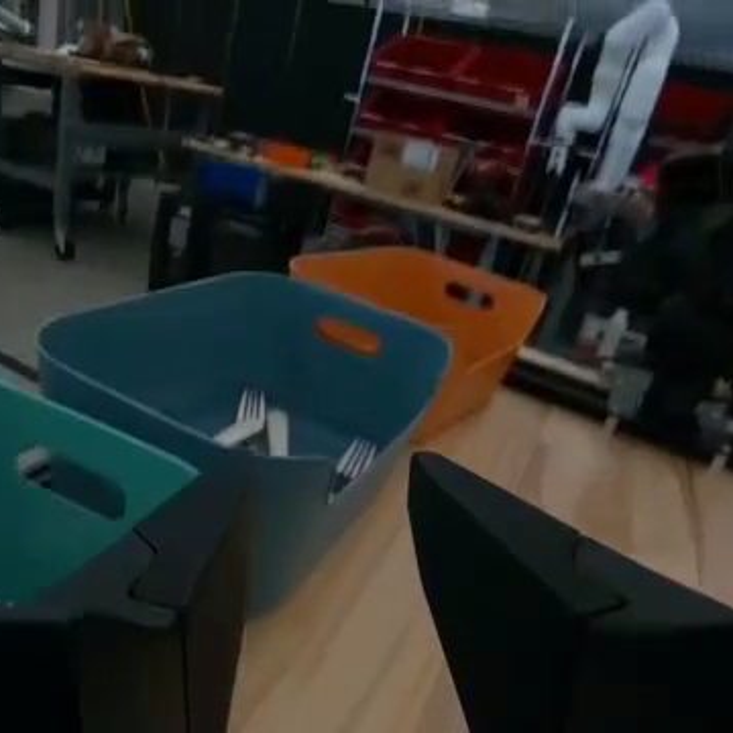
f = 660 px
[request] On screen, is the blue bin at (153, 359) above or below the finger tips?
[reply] above
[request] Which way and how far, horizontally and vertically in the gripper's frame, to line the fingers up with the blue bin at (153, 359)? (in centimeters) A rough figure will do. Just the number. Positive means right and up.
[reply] (-10, -9)
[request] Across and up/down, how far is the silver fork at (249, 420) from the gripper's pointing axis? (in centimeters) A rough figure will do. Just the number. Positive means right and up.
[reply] (-4, -17)
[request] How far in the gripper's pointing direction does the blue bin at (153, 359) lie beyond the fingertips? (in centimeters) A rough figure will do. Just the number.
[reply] 34
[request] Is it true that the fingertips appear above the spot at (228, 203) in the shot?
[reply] no
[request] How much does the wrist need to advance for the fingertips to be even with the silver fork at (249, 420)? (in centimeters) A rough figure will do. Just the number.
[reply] 40
